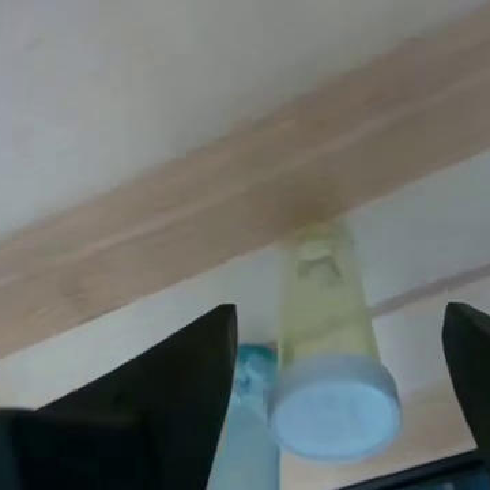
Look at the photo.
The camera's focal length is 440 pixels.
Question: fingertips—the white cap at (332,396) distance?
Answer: 2.9 centimeters

